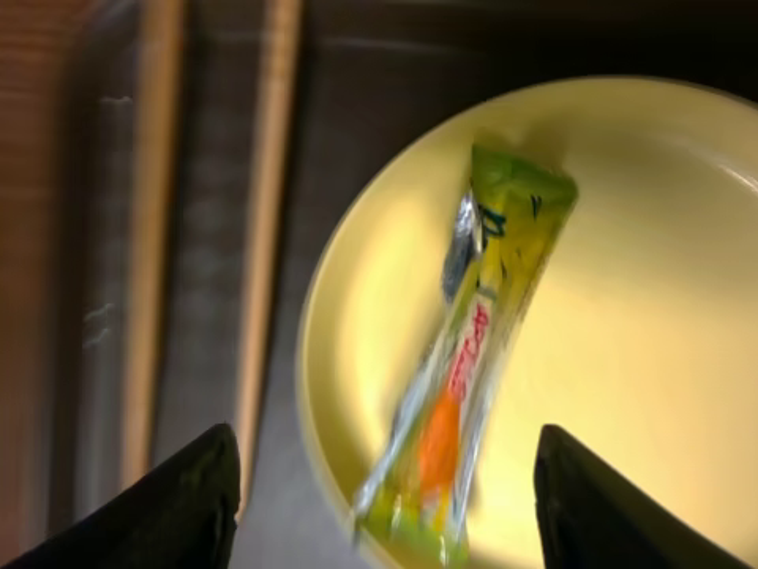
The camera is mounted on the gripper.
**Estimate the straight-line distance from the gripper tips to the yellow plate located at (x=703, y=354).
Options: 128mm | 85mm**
128mm

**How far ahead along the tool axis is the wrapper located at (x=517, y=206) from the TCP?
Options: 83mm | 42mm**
83mm

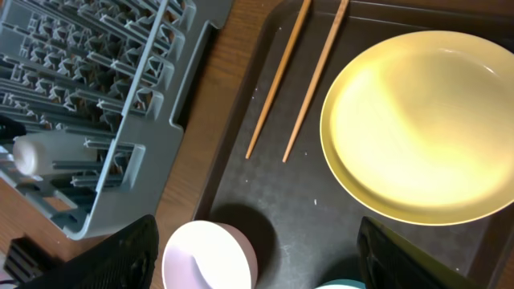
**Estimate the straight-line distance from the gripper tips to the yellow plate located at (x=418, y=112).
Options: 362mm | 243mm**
243mm

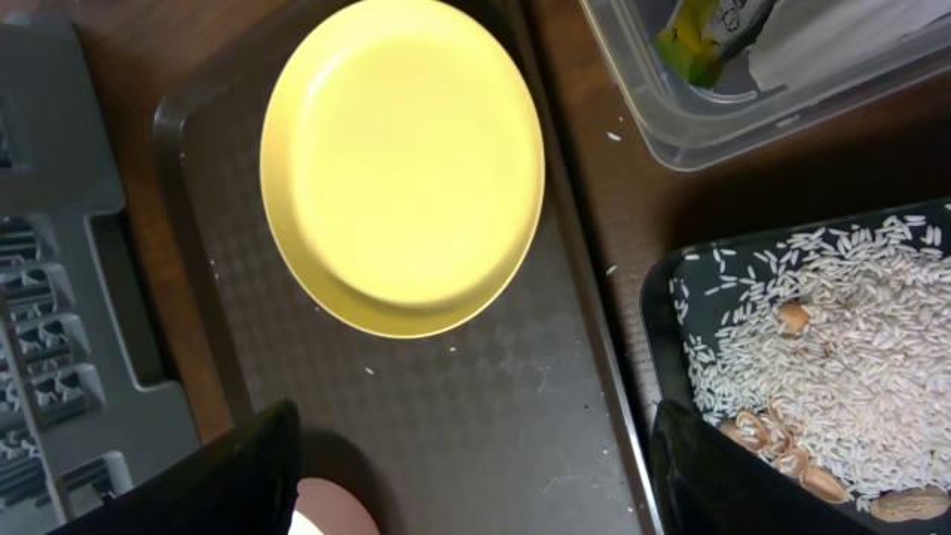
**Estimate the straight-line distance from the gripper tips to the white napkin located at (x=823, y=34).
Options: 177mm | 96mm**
177mm

